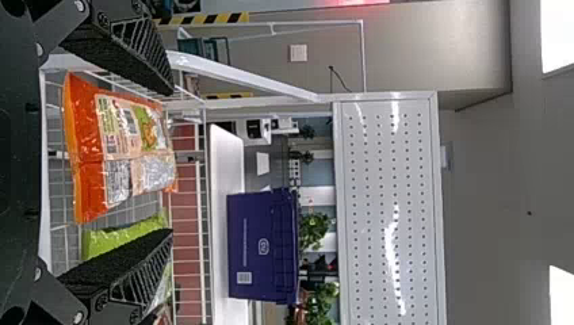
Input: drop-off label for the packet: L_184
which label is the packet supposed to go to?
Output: The packet should go to L_184.
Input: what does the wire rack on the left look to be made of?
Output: It looks like it's made of metal wire.
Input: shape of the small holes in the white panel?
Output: small and round
Input: What's the range from the camera to the orange bag seen at (115, 153)? Give it in m.
Output: Approx. 0.34 meters.
Input: i need the depth for the point at (458, 244)
Give it in m.
Output: Approx. 2.85 meters.
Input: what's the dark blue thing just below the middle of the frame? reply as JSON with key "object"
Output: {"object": "plastic crate"}
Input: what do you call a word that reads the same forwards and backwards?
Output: It's called a palindrome.
